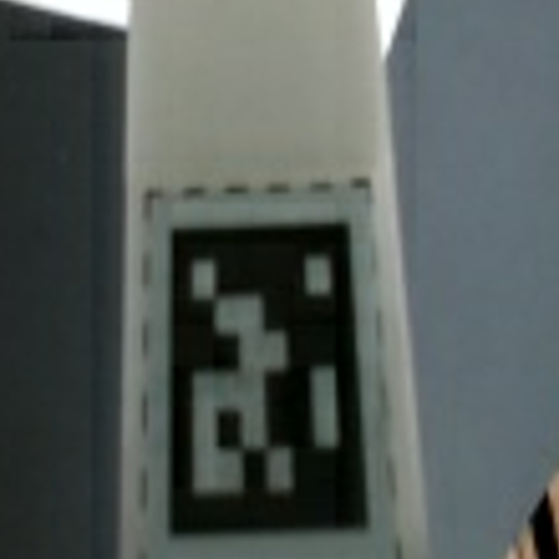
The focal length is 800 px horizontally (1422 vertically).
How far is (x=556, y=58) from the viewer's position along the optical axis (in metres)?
0.252

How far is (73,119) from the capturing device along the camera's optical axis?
9.48 inches

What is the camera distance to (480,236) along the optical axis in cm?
28.5

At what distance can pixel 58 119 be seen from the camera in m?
0.240

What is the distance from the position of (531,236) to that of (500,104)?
0.042 m

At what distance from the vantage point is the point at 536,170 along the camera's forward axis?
0.274 m

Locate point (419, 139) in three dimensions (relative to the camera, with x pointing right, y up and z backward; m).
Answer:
(0.045, 0.025, -0.261)

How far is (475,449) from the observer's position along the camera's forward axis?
346mm

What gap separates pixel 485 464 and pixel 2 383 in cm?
20.1

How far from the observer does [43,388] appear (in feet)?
0.975

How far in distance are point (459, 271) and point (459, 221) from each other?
0.052ft

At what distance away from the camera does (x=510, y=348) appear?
12.45 inches

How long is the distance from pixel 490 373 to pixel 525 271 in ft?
0.111

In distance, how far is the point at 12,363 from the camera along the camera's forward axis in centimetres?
28.9

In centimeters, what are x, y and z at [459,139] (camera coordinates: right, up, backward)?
(5.8, 2.5, -26.3)

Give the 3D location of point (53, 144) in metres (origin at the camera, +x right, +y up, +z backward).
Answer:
(-0.070, 0.024, -0.244)
